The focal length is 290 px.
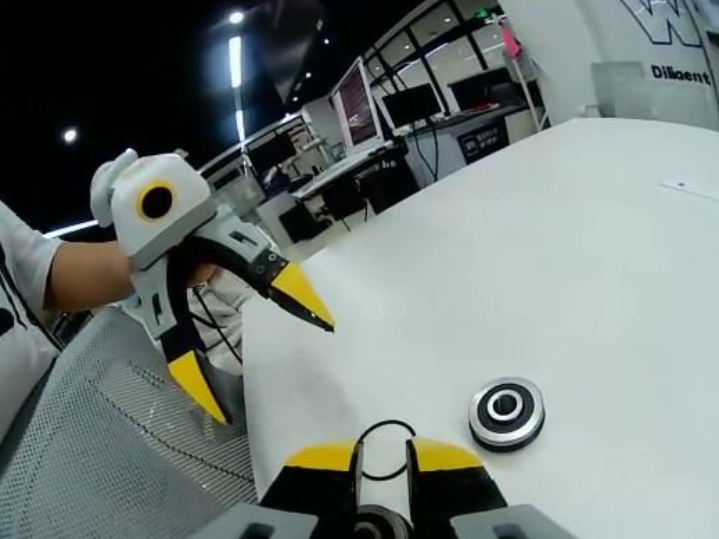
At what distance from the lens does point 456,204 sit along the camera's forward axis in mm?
456

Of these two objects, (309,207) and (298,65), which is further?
(309,207)

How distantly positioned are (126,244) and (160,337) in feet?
0.22

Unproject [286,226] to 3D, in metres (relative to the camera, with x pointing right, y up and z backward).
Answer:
(-0.984, 0.588, -3.838)

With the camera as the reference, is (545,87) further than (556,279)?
Yes

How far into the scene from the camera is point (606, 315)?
0.15m

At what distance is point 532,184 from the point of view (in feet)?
1.29

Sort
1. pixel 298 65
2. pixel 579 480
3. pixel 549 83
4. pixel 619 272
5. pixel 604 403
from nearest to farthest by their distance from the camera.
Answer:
1. pixel 579 480
2. pixel 604 403
3. pixel 619 272
4. pixel 298 65
5. pixel 549 83

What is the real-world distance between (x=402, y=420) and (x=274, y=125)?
17.718 feet

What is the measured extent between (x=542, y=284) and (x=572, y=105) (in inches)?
96.31

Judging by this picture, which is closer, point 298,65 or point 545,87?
point 298,65

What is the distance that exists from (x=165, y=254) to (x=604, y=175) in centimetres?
55.0

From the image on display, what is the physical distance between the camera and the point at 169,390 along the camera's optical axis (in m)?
0.23

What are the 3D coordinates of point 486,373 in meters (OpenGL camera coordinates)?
(0.084, -0.067, -0.172)

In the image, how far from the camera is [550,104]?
1.77 meters

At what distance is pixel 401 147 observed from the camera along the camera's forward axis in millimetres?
748

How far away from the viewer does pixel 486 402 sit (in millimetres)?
136

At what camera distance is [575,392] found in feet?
0.41

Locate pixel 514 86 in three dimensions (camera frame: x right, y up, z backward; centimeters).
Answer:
(123.3, 156.0, -182.8)

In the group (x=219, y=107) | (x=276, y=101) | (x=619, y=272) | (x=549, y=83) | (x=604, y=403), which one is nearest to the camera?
(x=604, y=403)

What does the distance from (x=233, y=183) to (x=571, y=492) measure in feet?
16.71

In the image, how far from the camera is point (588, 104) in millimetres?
1449

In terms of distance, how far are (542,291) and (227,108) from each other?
15.915 feet
